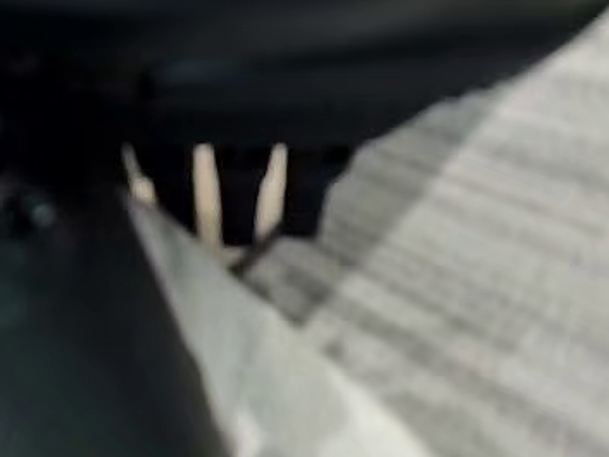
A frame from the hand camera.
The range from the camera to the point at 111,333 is 6.2 cm.
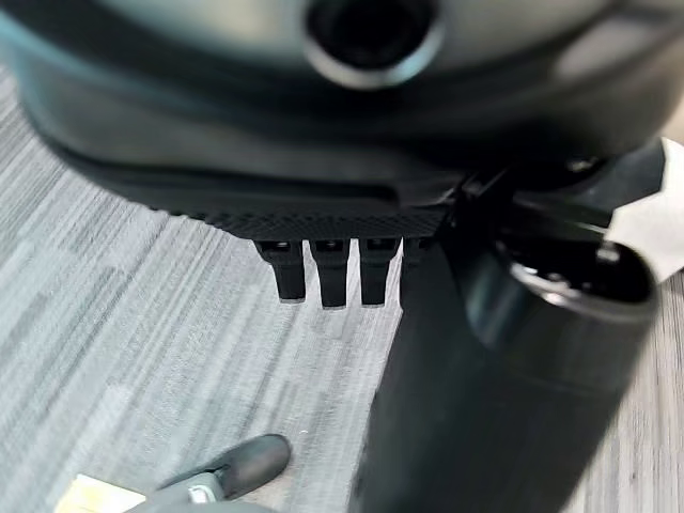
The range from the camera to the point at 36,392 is 51.8 cm.
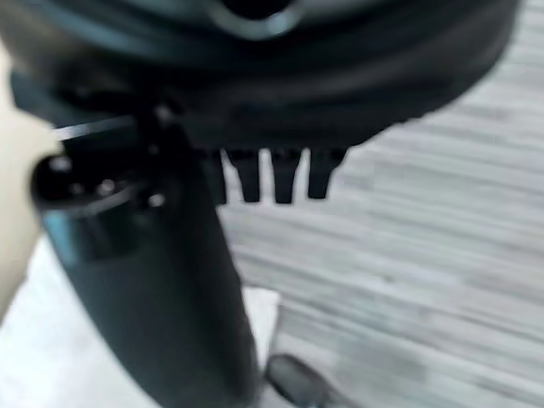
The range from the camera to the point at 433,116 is 62.7 cm.
